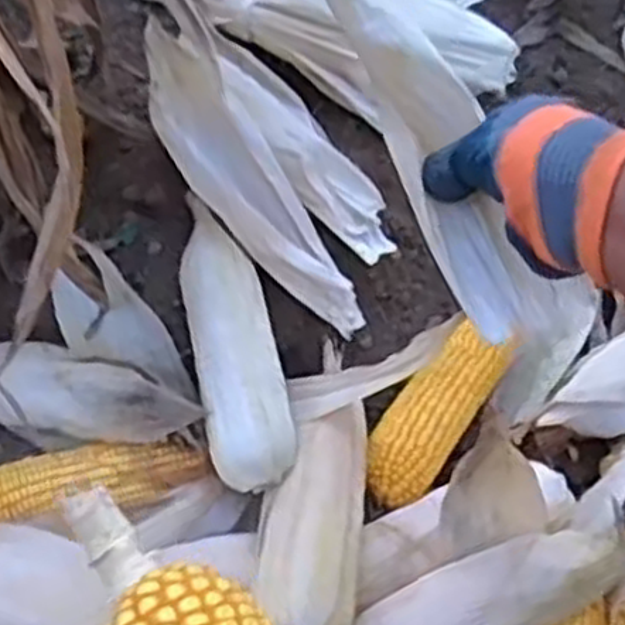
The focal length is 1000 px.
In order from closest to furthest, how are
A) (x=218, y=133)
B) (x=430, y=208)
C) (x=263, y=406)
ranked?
(x=430, y=208), (x=263, y=406), (x=218, y=133)

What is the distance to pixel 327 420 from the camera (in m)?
0.703

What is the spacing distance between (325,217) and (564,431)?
0.235 m

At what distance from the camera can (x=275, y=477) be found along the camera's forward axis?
67.8 cm

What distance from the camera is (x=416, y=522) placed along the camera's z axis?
0.715m

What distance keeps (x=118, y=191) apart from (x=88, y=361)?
0.152 metres

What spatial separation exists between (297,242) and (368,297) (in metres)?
0.072

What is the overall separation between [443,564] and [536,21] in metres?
0.472

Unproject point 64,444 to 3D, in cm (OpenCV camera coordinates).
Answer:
(-18.0, 9.6, 71.9)

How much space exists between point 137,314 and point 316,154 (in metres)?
0.179

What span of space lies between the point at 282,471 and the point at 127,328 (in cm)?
16.1

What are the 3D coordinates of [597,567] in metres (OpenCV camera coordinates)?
(0.179, 0.161, 0.645)

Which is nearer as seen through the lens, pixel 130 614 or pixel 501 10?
pixel 130 614

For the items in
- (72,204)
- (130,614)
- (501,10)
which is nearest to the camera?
(130,614)

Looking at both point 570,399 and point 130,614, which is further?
point 570,399

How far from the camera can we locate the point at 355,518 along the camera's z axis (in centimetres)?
68.3

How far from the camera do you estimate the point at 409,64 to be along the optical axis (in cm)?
50.1

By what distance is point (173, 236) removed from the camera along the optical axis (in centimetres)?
76.9

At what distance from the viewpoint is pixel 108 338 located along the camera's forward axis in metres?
0.738

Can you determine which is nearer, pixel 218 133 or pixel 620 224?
pixel 620 224

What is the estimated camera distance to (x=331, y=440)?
0.692 m

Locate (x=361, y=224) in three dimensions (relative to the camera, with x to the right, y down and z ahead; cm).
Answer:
(3.7, -6.8, 76.3)

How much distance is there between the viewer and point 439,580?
2.173ft
